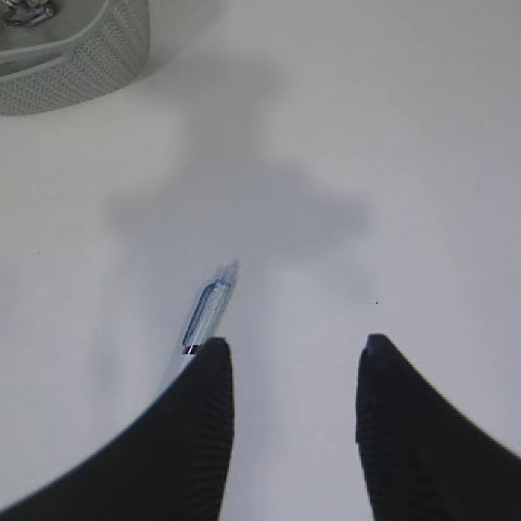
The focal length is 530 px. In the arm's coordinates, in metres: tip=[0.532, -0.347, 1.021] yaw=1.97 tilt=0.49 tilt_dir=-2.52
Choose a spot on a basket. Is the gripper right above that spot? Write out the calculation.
Basket: at (5, 71)
Where the gripper would land: (324, 294)
Error right in the image ~ -0.178 m
Error up in the image ~ 0.131 m
Image right, in the arm's axes = (cos(yaw), sin(yaw)) = (cos(1.97), sin(1.97)) = (-0.389, 0.921)
Image up, in the arm's axes = (-sin(yaw), cos(yaw)) = (-0.921, -0.389)
Move = error right * image right + error up * image up = -0.178 * (-0.389, 0.921) + 0.131 * (-0.921, -0.389) = (-0.051, -0.215) m
Target = tip + move = (0.532, -0.347) + (-0.051, -0.215) = (0.481, -0.562) m
Distance to move = sqrt((-0.051)**2 + (-0.215)**2) = 0.221 m
Lined up (within 0.02 m)? 0.221 >= 0.02, so no
